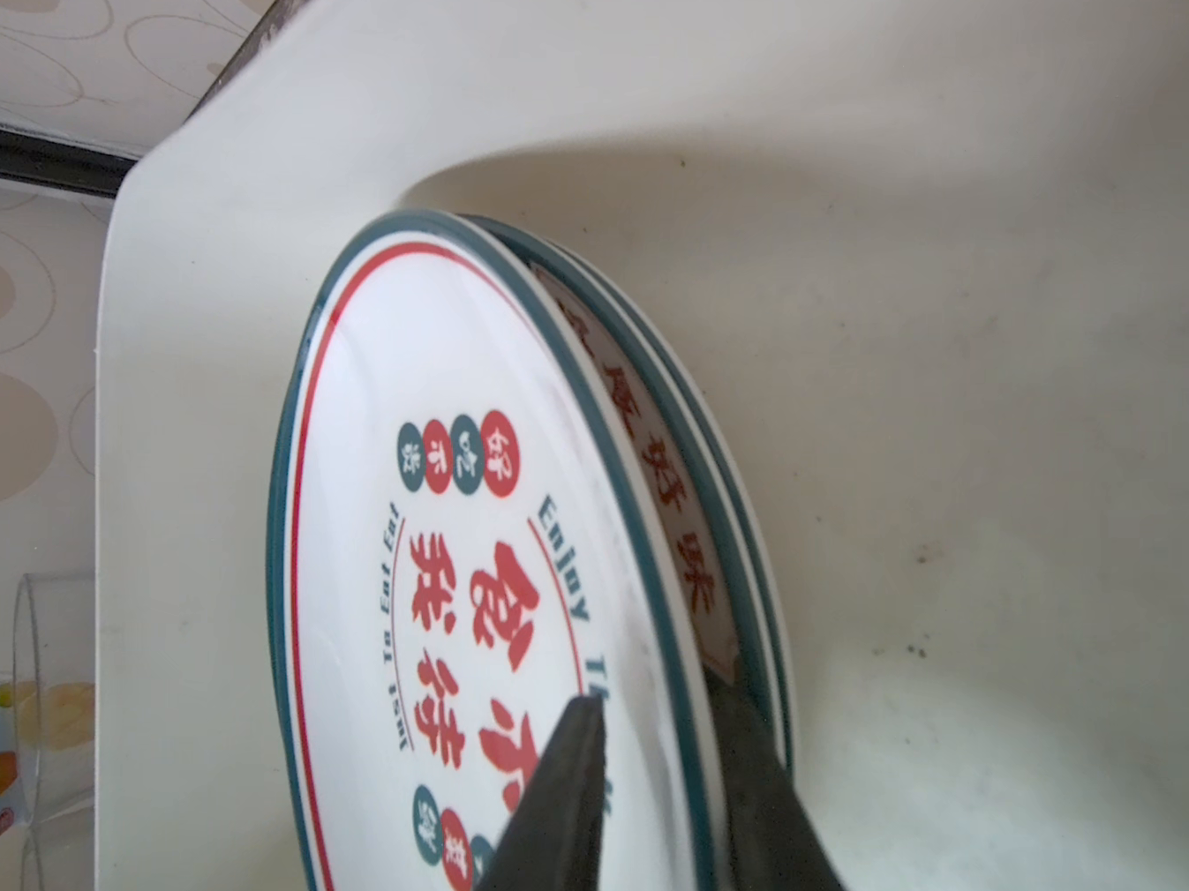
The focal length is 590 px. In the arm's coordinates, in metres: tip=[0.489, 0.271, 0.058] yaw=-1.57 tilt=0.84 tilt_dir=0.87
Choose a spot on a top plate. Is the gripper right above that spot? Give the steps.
Top plate: at (455, 550)
Going straight down, the gripper lands at: (653, 723)
Gap right in the image ~ -0.077 m
Gap up in the image ~ 0.013 m
Image right, in the arm's axes = (cos(yaw), sin(yaw)) = (cos(-1.57), sin(-1.57)) = (0.001, -1.000)
Image up, in the arm's axes = (-sin(yaw), cos(yaw)) = (1.000, 0.001)
Move = gap right * image right + gap up * image up = -0.077 * (0.001, -1.000) + 0.013 * (1.000, 0.001) = (0.013, 0.077) m
New position = tip + move = (0.489, 0.271) + (0.013, 0.077) = (0.502, 0.348) m
Length of the move = sqrt(0.013**2 + 0.077**2) = 0.078 m
Lined up (within 0.02 m)? 0.078 >= 0.02, so no
